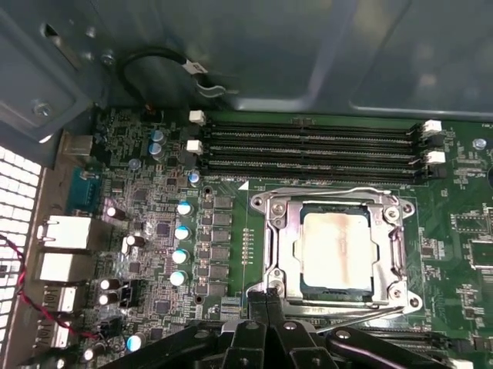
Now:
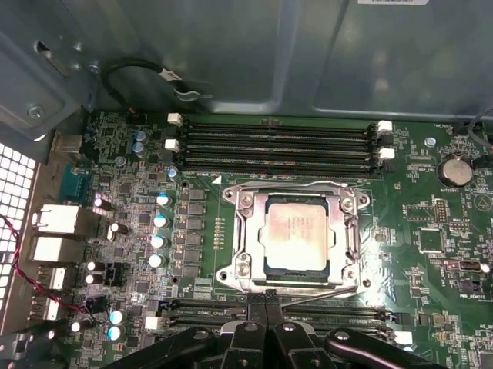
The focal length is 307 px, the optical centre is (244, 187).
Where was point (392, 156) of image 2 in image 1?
[443, 160]
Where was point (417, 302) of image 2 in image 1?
[471, 324]
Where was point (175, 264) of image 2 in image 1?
[198, 281]
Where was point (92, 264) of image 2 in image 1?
[105, 282]
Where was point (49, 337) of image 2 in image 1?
[58, 366]
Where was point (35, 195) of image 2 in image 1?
[41, 205]
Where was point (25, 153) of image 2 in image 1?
[29, 157]
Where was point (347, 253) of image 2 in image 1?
[393, 269]
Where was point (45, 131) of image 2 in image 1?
[51, 131]
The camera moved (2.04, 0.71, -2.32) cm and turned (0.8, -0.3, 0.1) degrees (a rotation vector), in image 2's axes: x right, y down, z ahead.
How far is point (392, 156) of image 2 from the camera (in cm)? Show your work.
In image 1: (443, 160)
Lens distortion: small
Corrected for the turn = (443, 160) rotated by (-0.8, 0.3, -0.1) degrees = (445, 164)
Parallax in x = 445 - 392 = 53 px
Pixels from centre = 445 - 244 = 201 px
Depth = (focal length × move right - pixels from centre × move ahead) / parallax = (307 × 2.04 - 201 × (-2.32)) / 53 = (626.28 - (-466.32)) / 53 = 1092.6 / 53 = 20.6 cm
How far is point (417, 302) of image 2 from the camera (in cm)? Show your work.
In image 1: (471, 324)
Lens distortion: small
Corrected for the turn = (471, 324) rotated by (-0.8, 0.3, -0.1) degrees = (475, 329)
Parallax in x = 475 - 417 = 58 px
Pixels from centre = 475 - 244 = 231 px
Depth = (focal length × move right - pixels from centre × move ahead) / parallax = (307 × 2.04 - 231 × (-2.32)) / 58 = (626.28 - (-535.92)) / 58 = 1162.2 / 58 = 20.0 cm
